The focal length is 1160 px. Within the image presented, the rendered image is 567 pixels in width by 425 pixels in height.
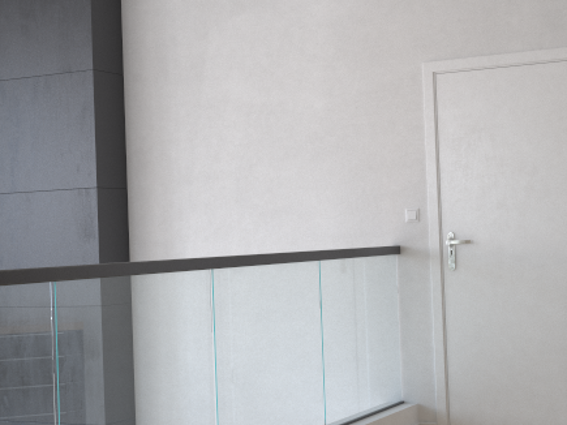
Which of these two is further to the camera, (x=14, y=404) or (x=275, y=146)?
(x=275, y=146)

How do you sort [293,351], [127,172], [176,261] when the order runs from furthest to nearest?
[127,172] > [293,351] > [176,261]

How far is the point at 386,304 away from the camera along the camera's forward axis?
21.1ft

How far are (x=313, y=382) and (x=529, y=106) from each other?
195 cm

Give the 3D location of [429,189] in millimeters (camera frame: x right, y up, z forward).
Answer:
(826, 129, 6505)

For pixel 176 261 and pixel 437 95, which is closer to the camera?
pixel 176 261

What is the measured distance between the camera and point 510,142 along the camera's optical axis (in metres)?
6.29

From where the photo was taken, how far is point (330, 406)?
5763mm

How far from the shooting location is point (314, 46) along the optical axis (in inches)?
270

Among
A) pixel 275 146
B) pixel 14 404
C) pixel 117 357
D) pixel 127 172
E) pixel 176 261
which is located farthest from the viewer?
pixel 127 172

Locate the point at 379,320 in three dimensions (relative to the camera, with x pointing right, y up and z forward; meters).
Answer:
(0.53, -0.59, 6.35)

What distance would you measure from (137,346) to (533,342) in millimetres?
2684

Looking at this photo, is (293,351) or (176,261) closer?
(176,261)

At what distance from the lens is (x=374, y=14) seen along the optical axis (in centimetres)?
668

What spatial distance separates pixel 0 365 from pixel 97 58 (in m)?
3.87

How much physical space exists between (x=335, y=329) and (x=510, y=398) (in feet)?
3.78

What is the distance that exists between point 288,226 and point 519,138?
1.50 m

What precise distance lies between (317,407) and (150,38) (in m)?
2.90

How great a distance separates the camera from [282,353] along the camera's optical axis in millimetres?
5343

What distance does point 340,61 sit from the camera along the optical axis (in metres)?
6.78

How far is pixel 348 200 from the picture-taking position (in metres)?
6.75

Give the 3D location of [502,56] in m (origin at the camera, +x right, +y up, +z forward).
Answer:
(1.20, 0.86, 6.31)

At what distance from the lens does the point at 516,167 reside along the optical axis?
20.6 feet
